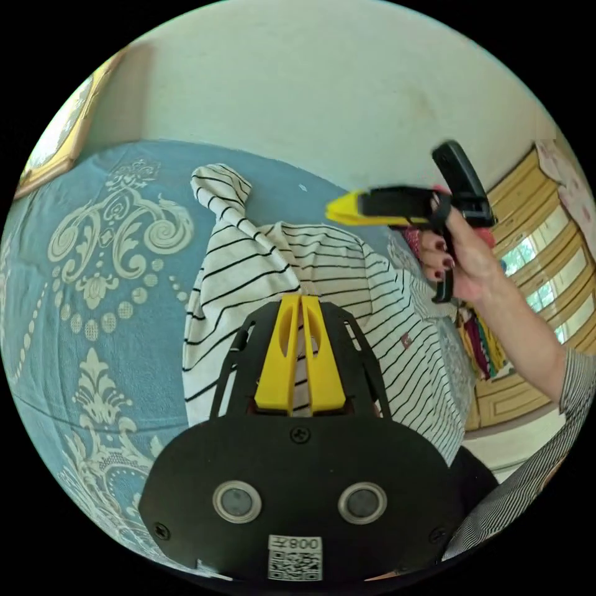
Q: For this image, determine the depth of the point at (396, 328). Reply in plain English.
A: 349 millimeters, roughly.
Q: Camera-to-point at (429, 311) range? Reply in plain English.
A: 484 millimeters, roughly.
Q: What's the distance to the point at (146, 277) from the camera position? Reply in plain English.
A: The point at (146, 277) sits about 154 millimeters away.
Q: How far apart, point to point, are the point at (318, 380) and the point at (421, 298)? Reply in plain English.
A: Looks like 600 millimeters.
